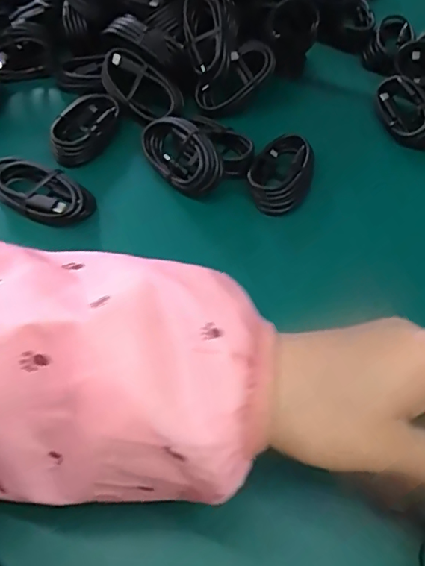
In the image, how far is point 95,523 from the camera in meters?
0.280

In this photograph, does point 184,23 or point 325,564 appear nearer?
point 325,564

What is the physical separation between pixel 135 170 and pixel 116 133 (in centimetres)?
4.5

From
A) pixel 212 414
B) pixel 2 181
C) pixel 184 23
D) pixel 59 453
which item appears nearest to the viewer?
pixel 212 414

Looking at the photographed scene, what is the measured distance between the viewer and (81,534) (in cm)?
27.9

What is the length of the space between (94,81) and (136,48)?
0.170 feet

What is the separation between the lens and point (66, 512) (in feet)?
0.914

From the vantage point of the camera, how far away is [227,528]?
0.275 meters

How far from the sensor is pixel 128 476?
21.1cm

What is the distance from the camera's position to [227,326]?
193 mm

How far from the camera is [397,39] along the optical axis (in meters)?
0.501

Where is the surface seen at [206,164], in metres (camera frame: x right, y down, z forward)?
(-0.004, -0.087, 0.373)

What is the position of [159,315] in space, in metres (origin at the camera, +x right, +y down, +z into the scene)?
(-0.020, 0.012, 0.195)

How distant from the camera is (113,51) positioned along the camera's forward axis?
1.390 feet

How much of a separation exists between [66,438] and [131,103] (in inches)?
11.96

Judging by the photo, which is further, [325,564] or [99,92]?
[99,92]

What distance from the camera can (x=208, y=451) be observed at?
0.186m

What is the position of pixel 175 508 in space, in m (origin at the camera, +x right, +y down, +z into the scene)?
(-0.019, 0.118, 0.280)

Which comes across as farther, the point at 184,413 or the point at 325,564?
the point at 325,564

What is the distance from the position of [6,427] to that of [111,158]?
0.847ft

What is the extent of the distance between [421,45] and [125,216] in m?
0.311

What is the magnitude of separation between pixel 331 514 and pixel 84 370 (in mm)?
162

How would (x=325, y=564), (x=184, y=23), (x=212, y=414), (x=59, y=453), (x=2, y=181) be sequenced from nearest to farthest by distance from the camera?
(x=212, y=414), (x=59, y=453), (x=325, y=564), (x=2, y=181), (x=184, y=23)
